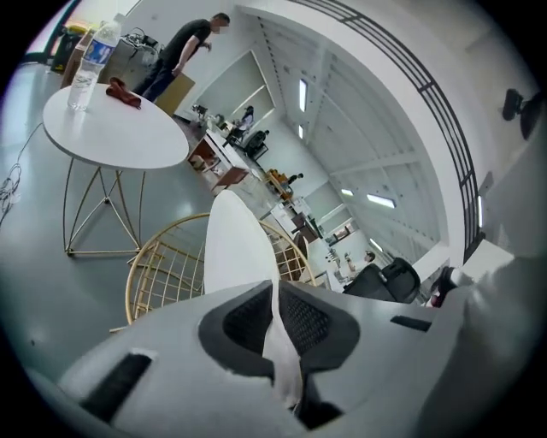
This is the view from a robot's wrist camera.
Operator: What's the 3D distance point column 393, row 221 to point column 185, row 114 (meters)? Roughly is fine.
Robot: 6.4
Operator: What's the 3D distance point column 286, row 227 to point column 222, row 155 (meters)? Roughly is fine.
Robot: 1.1
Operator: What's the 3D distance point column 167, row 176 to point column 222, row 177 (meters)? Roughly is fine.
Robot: 0.6
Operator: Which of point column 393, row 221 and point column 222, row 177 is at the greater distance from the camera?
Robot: point column 393, row 221
